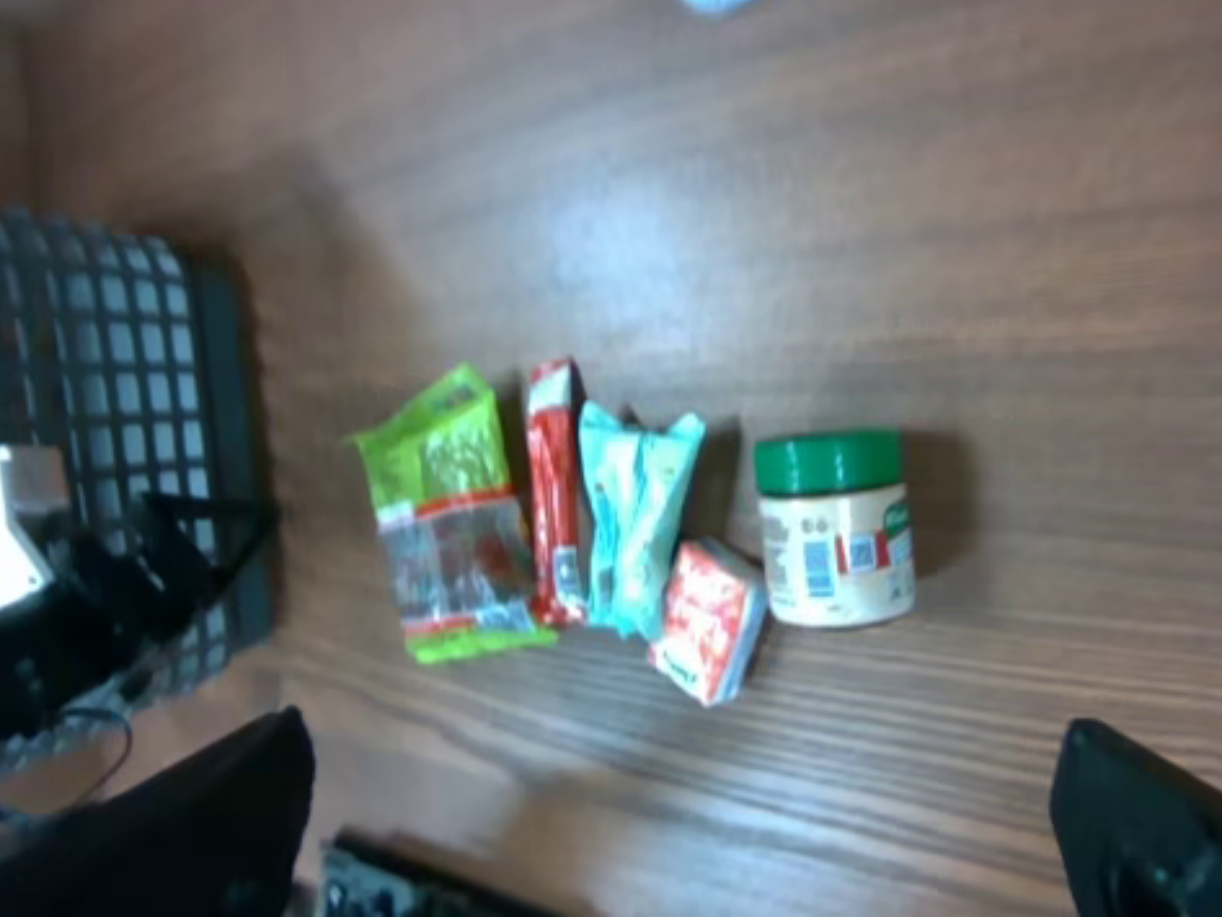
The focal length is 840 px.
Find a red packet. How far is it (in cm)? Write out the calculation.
Location: (561, 592)
Opposite edges: (551, 363), (559, 623)
Size in the image = sqrt((559 - 551)^2 + (623 - 363)^2) = 260 px
True size: about 15.3 cm
Depth = focal length * true size / size in the image = 840 * 15.3 / 260 = 49.4 cm
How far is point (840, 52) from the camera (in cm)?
39.8
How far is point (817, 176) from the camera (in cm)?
41.0
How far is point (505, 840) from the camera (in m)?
0.570
